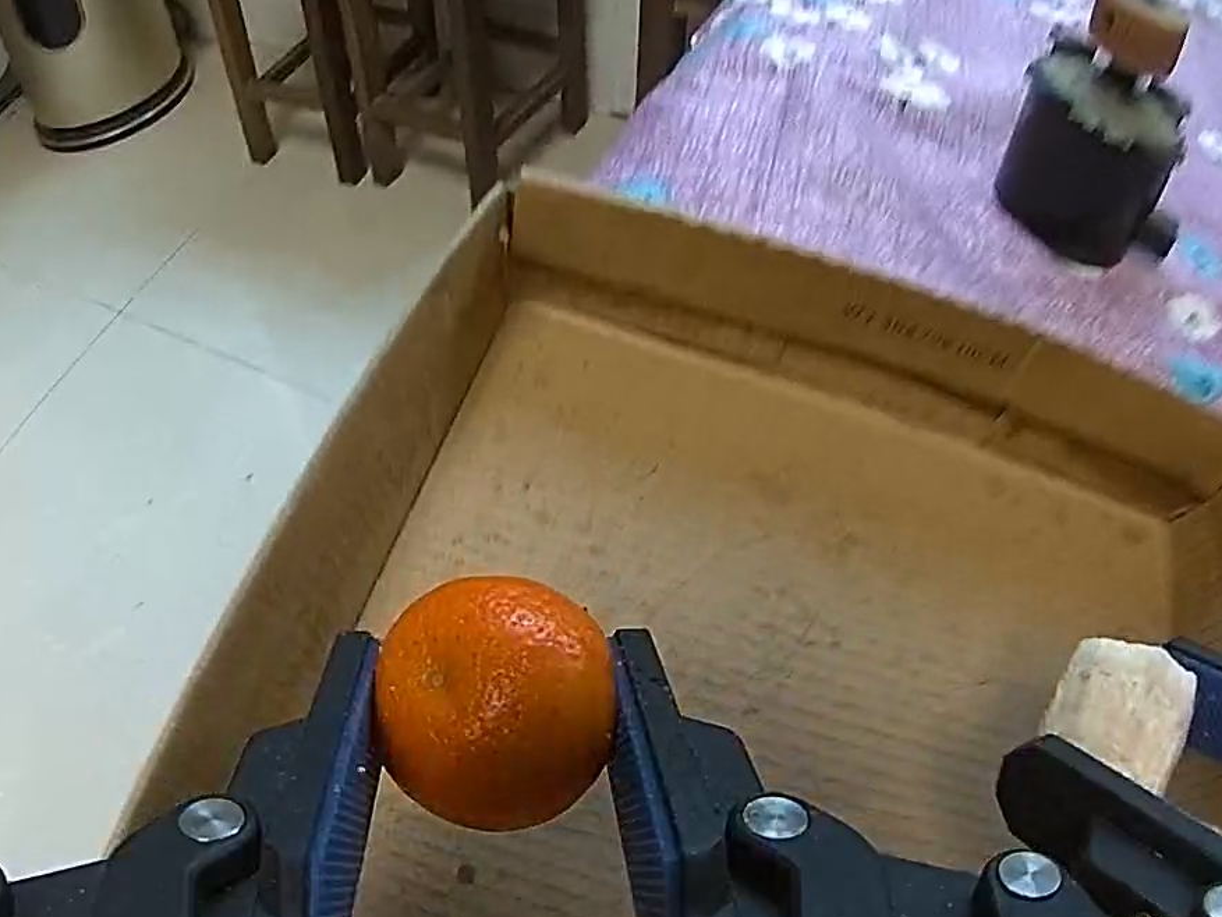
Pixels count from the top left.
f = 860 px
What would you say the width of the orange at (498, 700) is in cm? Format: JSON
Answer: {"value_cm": 3}
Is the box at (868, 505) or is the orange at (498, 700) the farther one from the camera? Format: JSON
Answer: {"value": "box"}
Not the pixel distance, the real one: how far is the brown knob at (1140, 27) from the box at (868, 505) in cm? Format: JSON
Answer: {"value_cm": 18}
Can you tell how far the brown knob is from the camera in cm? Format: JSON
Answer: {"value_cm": 18}
